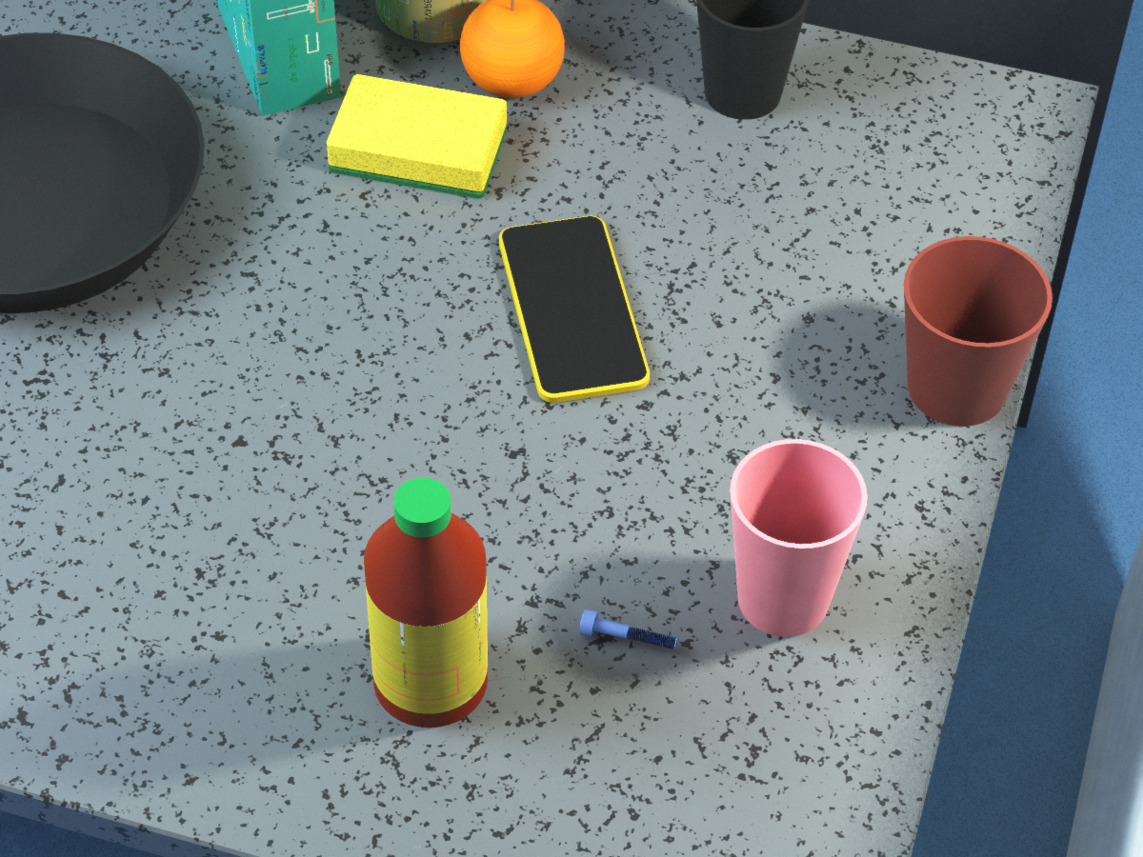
Q: How far does the camera sit from the spot at pixel (1056, 287)?
A: 7.3 feet
Q: What's the camera depth reading for the phone at pixel (572, 309)?
A: 5.4 feet
Q: how far away is the cup at pixel (793, 511) from the camera in this shot
A: 4.9 feet
Q: Tell me: the spot at pixel (460, 98) or the spot at pixel (468, 700), which is nearer the camera?
A: the spot at pixel (468, 700)
